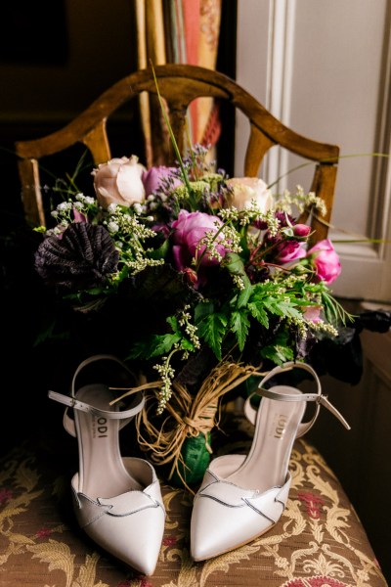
Please report the distance between the lens and the pair of white heels. [inches] -> 26.0
Could you tell me how far apart the pair of white heels at pixel <219, 493> and the white leather shoe at pixel <113, 476> really are in inches? -> 4.3
Range to the white leather shoe at pixel <113, 476> in inches? -> 28.0
